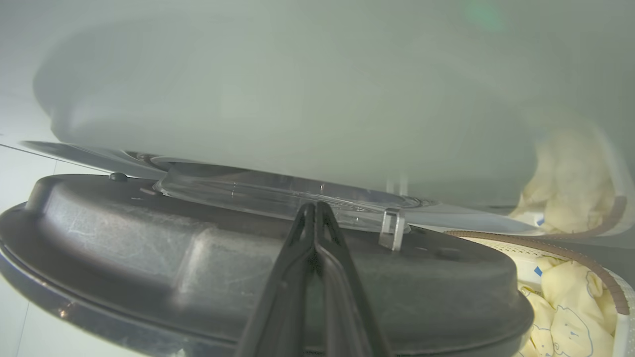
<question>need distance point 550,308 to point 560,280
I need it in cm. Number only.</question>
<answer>4.4</answer>
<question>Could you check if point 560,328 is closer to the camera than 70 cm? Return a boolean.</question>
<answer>True</answer>
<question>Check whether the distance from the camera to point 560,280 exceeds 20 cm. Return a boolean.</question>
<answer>True</answer>
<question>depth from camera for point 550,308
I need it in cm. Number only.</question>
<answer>33.2</answer>
